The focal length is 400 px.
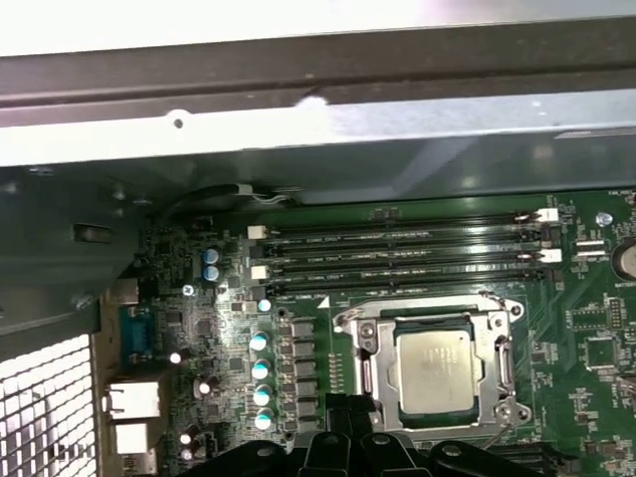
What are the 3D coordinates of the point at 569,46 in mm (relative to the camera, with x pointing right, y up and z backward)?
(42, 32, -67)

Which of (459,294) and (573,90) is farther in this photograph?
(459,294)

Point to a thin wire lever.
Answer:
[505,366]

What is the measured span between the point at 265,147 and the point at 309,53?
1.7 centimetres

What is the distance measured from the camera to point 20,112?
6.8 centimetres

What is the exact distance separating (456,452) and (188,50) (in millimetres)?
111

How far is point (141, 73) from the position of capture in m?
0.07

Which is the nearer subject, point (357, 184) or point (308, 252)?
point (357, 184)

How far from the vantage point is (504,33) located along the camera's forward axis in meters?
0.07

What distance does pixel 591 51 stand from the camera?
67 millimetres

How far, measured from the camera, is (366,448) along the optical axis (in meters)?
0.10

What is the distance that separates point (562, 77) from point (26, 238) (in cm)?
13.0

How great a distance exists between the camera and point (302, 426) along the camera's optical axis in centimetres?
20.6

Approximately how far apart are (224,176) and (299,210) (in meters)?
0.07

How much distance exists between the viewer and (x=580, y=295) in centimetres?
21.4

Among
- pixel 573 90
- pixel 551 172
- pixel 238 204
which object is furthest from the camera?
pixel 238 204

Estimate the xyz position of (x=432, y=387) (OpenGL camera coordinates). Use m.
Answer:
(0.060, -0.077, -0.205)

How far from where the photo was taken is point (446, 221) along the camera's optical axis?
0.702 ft
